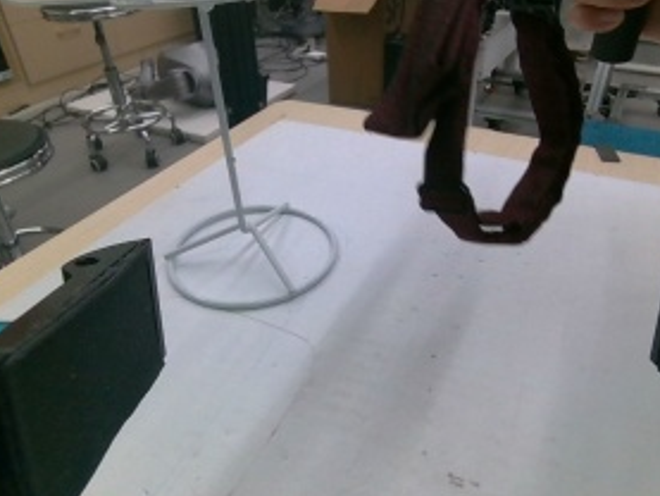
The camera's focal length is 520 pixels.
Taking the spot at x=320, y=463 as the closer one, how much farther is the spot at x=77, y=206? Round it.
About 1.5 meters.
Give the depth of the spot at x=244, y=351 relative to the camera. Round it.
About 0.3 meters.
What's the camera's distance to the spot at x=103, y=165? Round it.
About 2.0 meters.
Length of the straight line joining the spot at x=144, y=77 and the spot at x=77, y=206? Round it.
About 1.0 meters.
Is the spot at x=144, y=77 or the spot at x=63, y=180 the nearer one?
The spot at x=63, y=180.
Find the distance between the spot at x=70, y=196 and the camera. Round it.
About 1.8 meters.
